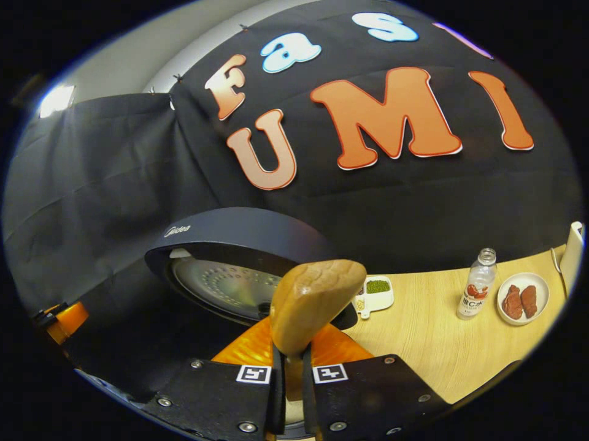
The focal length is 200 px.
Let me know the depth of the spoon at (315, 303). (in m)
0.076 meters
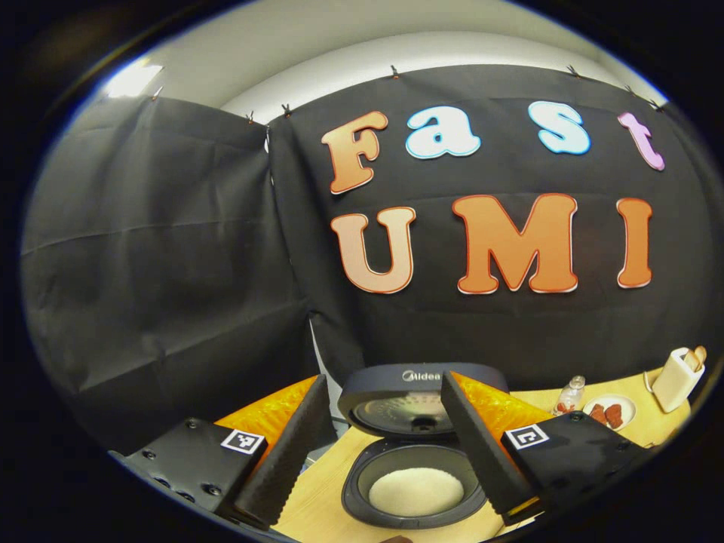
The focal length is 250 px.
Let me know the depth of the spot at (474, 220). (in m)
0.590 meters
